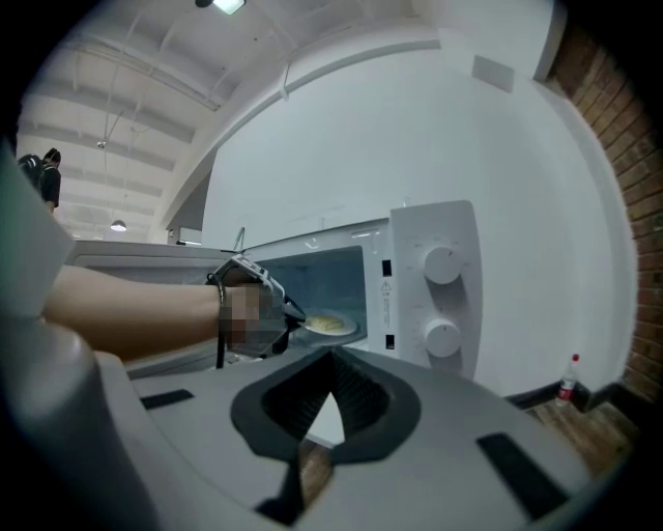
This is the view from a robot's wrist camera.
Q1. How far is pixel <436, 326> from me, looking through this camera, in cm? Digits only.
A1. 13.0

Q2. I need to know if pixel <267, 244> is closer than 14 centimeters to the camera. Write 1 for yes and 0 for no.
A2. 0

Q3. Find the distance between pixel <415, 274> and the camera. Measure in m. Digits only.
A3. 0.151

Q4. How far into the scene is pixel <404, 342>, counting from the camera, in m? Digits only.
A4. 0.156

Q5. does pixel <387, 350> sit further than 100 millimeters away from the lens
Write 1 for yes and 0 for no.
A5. 1

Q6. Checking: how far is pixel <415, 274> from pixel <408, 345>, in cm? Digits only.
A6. 7.9

